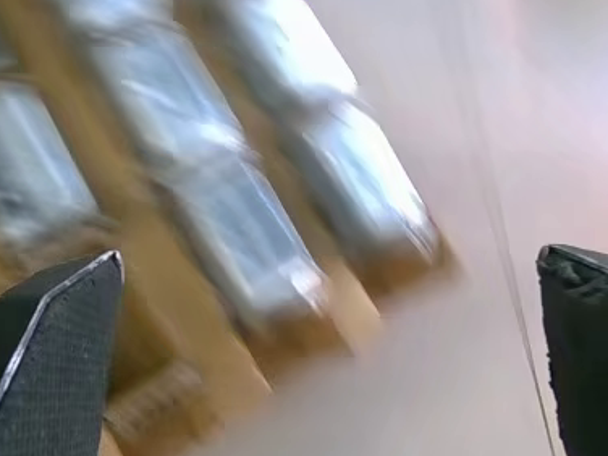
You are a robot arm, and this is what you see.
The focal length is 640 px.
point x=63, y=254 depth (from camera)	167 millimeters.
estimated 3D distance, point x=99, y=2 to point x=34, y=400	153 millimeters.
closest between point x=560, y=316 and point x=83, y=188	Point x=560, y=316.
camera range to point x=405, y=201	204 millimeters.
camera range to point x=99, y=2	188 millimeters.
